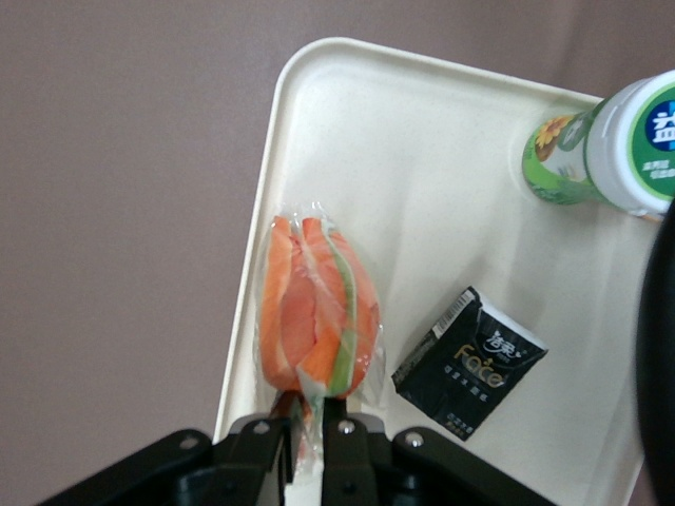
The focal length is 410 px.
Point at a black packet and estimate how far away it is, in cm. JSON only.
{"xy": [469, 361], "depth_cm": 22.2}
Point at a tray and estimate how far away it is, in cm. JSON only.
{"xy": [404, 141], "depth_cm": 23.1}
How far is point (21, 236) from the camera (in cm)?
23.7
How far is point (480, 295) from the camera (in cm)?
22.3
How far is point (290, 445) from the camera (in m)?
0.121
